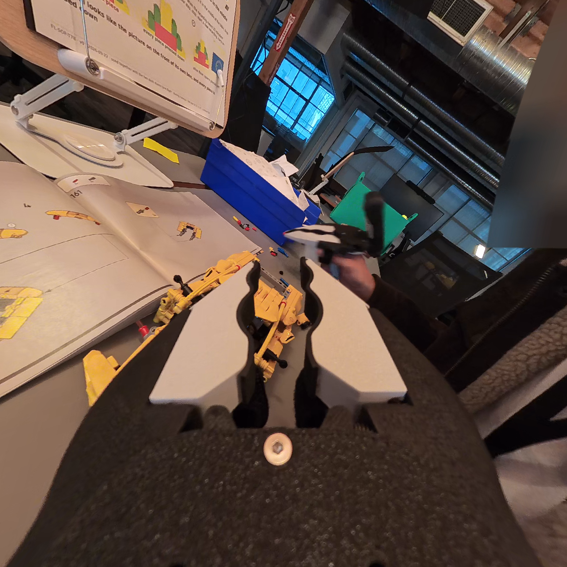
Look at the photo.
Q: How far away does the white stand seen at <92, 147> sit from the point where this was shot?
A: 0.374 m.
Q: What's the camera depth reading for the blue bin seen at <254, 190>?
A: 0.549 m.
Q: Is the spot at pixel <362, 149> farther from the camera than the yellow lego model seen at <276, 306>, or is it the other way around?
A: The spot at pixel <362, 149>.
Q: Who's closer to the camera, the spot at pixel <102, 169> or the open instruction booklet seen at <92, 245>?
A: The open instruction booklet seen at <92, 245>.
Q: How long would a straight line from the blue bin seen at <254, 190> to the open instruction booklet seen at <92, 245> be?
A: 0.394 m.
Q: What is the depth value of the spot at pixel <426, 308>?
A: 1.199 m.
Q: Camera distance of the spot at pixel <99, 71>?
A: 0.235 m.
